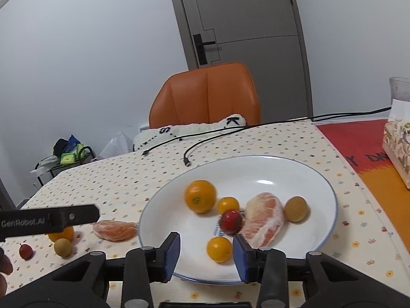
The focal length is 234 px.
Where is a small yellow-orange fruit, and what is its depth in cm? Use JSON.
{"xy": [219, 249], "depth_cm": 20.5}
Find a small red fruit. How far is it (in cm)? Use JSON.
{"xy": [25, 251], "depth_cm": 27.4}
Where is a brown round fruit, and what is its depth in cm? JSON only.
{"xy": [296, 208], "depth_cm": 22.6}
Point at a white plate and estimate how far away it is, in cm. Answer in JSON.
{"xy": [308, 176], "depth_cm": 25.5}
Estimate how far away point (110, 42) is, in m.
1.47
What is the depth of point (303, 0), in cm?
111.9
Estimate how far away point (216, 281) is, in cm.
15.6
